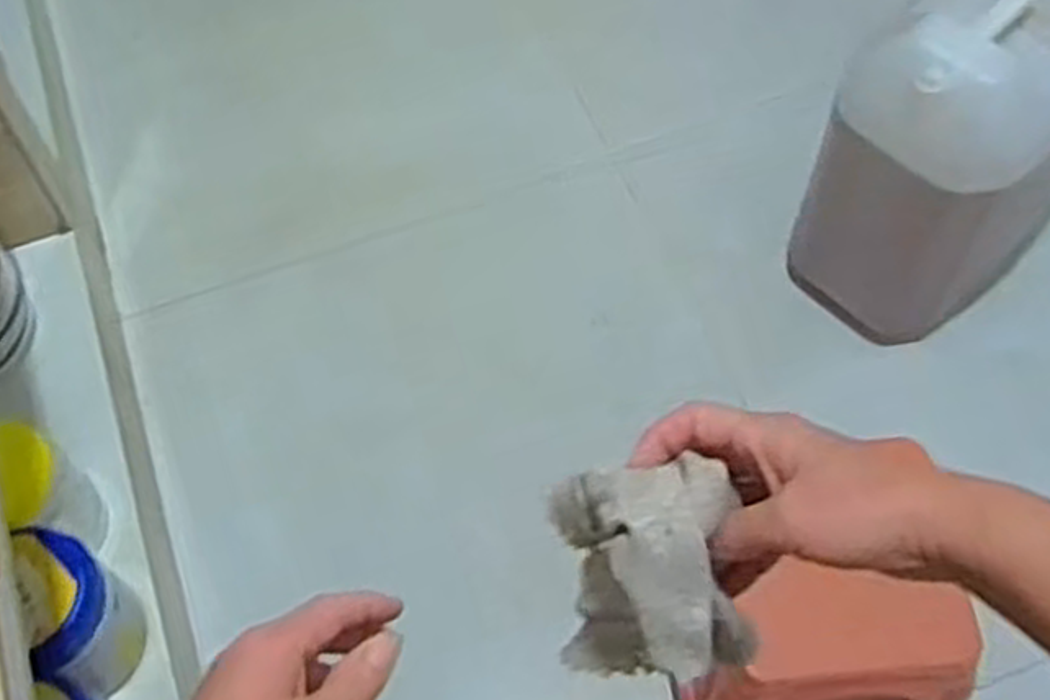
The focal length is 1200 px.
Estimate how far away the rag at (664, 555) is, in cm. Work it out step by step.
Edge pixels: (687, 452), (687, 685)
Physical size ≈ 9.3 cm
Size in pixels = 685 − 452 = 233 px
Distance from the camera = focal length × physical size ÷ size in pixels = 1200 × 9.3 ÷ 233 = 47.9 cm
